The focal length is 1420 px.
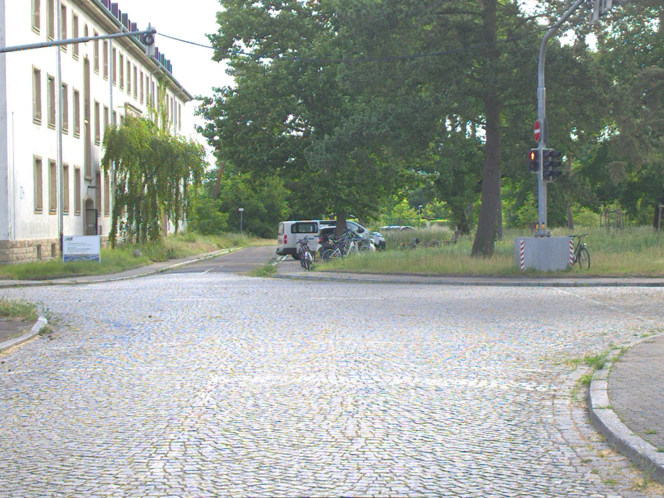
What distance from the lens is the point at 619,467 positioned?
923cm

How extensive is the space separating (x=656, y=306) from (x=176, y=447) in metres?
17.8

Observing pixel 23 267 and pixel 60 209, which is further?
pixel 60 209

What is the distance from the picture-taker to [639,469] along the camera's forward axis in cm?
918

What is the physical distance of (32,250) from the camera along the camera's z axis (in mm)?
51558

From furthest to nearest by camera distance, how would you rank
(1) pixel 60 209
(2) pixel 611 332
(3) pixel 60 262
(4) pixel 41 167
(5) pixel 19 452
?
(1) pixel 60 209 → (4) pixel 41 167 → (3) pixel 60 262 → (2) pixel 611 332 → (5) pixel 19 452

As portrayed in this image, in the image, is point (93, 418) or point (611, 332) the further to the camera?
point (611, 332)

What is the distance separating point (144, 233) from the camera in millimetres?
71043

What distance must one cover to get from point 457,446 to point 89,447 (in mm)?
2578

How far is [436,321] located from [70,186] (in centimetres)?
3922

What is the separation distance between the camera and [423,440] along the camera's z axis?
1011 centimetres

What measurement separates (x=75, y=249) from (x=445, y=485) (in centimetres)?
4276

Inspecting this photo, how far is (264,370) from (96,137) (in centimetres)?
5219

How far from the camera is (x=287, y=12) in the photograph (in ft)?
195

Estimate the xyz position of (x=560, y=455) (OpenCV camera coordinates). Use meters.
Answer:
(1.59, 1.42, 9.91)

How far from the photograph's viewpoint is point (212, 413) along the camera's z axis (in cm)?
1154

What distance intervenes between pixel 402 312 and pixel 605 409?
1264 cm

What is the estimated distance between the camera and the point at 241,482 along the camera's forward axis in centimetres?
851

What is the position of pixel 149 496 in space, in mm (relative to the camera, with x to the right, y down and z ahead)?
(-1035, 1394, 8044)

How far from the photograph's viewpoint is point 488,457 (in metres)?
9.53

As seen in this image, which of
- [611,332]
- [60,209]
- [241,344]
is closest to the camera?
[241,344]

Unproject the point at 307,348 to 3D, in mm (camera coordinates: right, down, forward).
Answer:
(-295, 1209, 17392)
